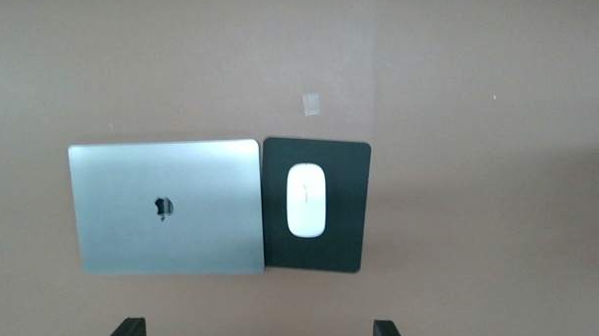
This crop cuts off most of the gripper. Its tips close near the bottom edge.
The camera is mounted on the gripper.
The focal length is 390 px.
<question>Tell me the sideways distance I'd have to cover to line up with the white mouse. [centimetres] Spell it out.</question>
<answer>four centimetres to the right</answer>
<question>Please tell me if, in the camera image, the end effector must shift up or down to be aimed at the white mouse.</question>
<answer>up</answer>
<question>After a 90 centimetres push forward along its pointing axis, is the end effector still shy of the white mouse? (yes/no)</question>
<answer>no</answer>
